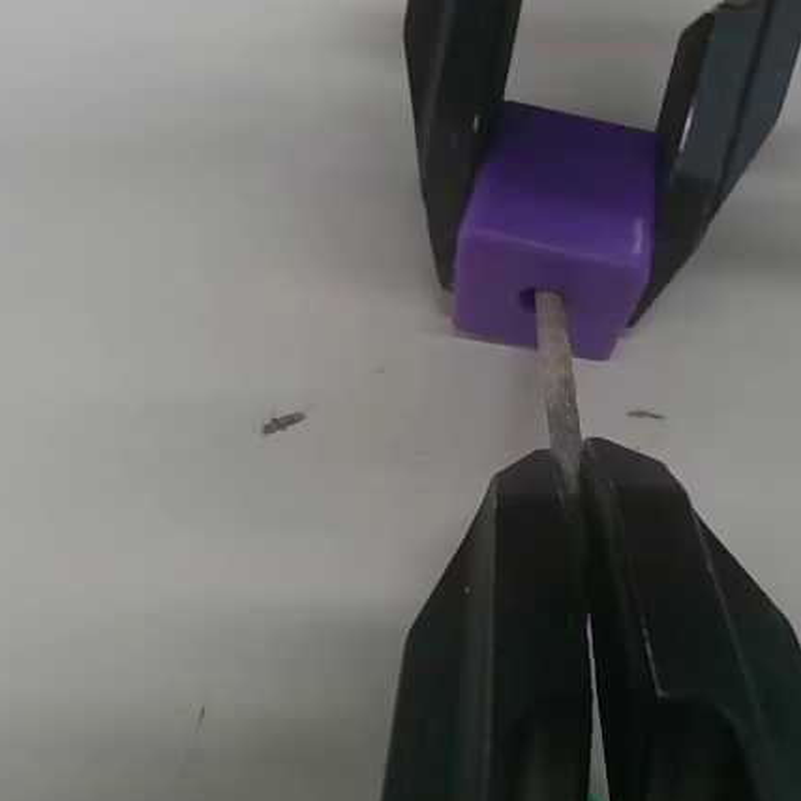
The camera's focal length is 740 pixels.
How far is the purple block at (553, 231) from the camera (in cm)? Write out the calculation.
True size ≈ 2.8 cm
Edge pixels: (467, 214), (651, 251)
Size in pixels = √((651 - 467)² + (251 - 214)²) = 188 px
Depth = focal length · true size / size in pixels = 740 · 2.8 / 188 = 11.0 cm
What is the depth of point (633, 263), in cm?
11.0
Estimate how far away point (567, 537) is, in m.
0.07
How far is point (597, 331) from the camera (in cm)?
12.5
